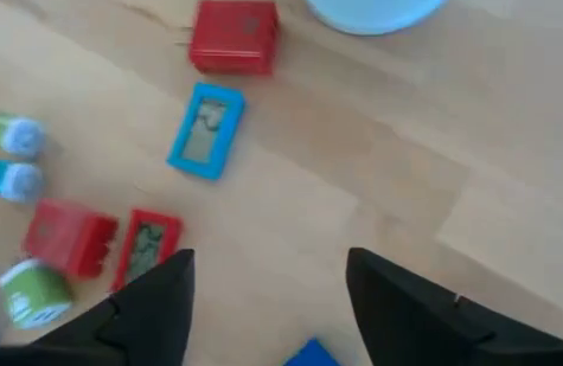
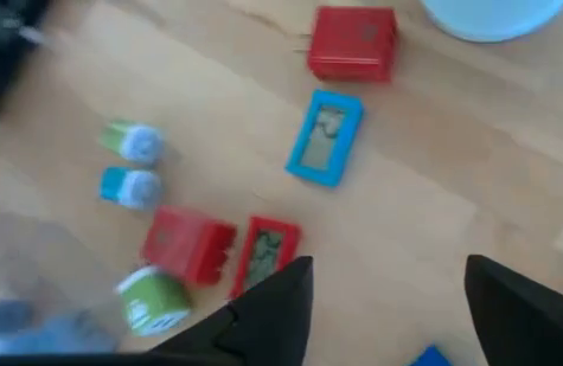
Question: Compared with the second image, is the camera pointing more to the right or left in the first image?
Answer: right

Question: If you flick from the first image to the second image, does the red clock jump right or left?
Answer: right

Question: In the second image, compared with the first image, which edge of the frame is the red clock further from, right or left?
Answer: left

